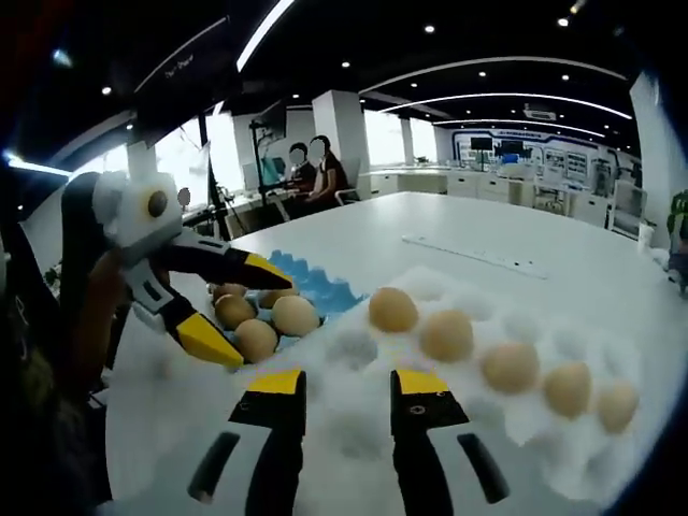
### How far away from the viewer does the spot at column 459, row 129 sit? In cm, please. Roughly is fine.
Roughly 566 cm

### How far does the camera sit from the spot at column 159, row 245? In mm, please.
Roughly 150 mm

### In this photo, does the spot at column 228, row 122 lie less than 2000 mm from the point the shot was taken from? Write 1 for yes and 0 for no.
0

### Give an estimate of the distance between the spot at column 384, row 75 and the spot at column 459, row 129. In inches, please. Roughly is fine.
Roughly 156 in

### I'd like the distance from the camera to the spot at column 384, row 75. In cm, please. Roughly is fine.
Roughly 308 cm

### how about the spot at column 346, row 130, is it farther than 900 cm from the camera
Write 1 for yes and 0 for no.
0

